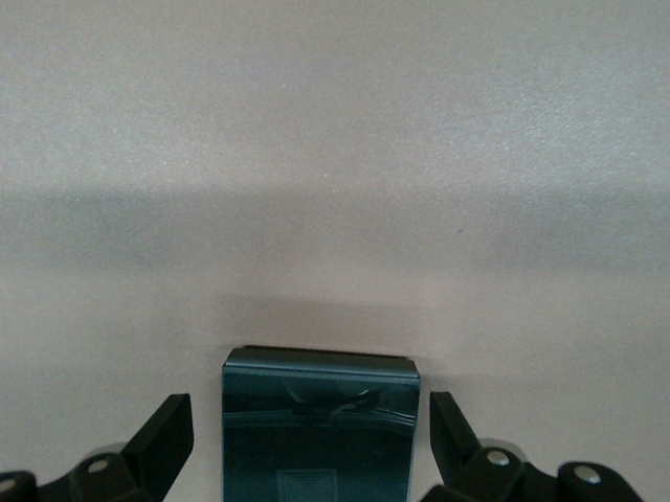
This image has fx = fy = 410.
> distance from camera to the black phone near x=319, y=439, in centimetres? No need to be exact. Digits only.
14
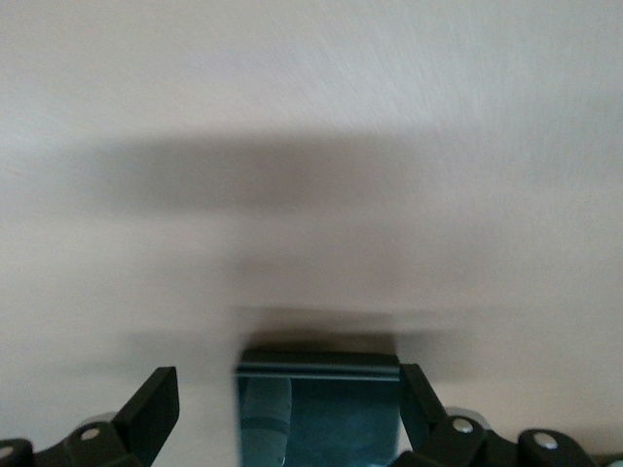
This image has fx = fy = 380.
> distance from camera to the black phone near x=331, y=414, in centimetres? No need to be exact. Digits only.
16
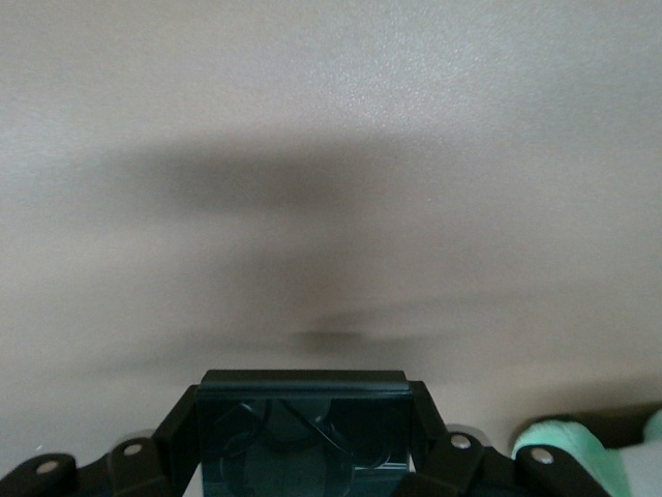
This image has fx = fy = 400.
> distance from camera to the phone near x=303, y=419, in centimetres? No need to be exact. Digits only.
14
